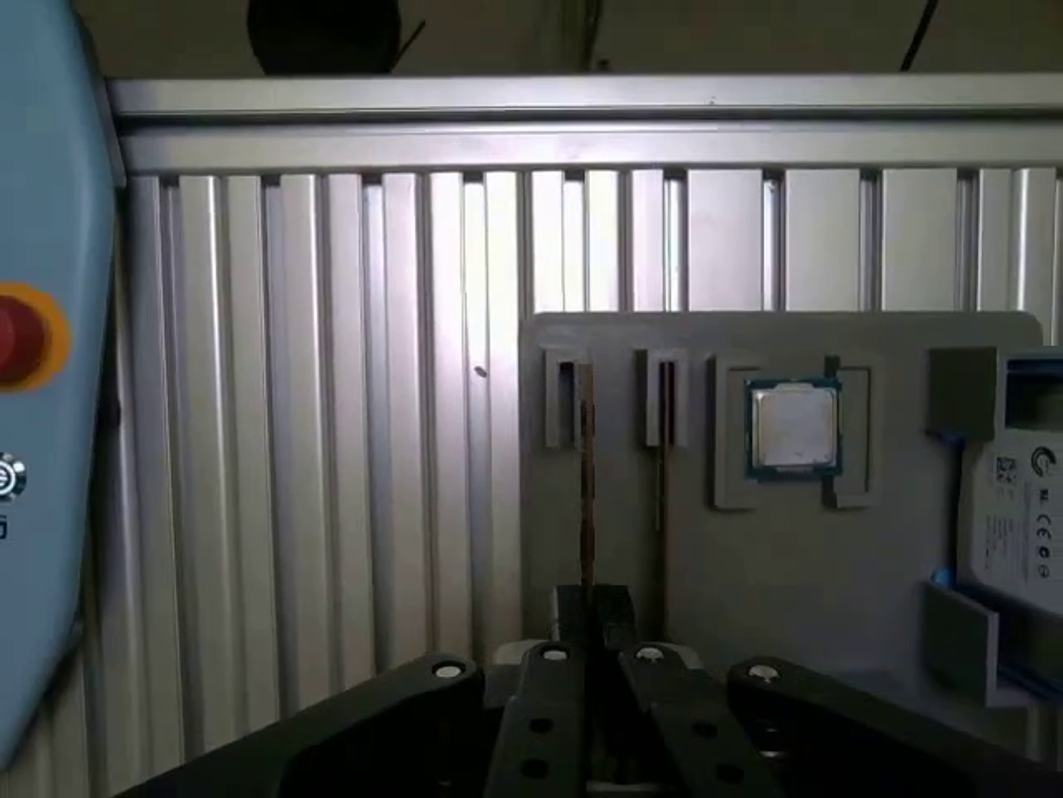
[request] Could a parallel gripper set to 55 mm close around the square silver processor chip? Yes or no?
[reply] yes
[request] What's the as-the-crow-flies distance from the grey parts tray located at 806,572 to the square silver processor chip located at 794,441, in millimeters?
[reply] approx. 56 mm
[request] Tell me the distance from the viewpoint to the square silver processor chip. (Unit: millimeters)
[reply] approx. 246 mm
